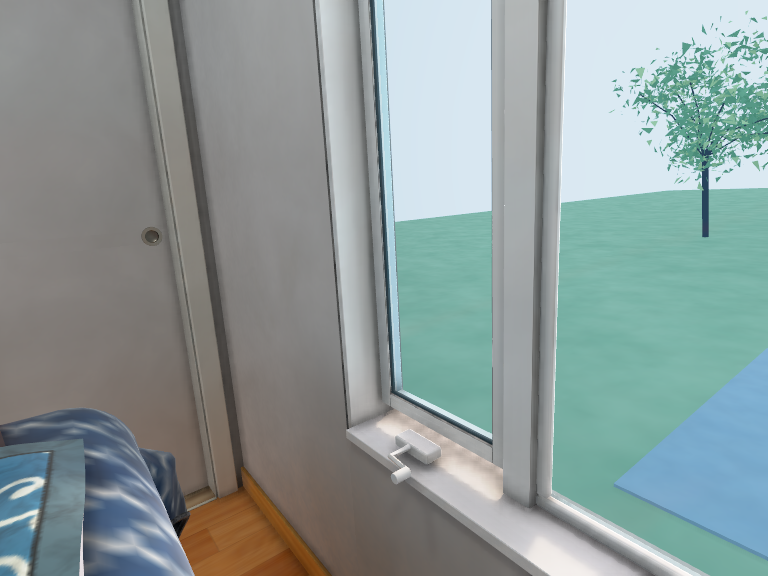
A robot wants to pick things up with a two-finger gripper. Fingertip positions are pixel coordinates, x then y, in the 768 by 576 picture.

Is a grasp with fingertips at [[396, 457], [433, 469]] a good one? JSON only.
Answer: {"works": true}

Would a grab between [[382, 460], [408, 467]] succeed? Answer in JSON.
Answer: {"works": true}

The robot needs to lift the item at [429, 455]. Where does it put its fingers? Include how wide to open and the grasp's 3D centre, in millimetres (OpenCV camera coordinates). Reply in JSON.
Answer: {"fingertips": [[386, 445], [413, 463]], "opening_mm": 80, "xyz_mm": [28, 309, 831]}

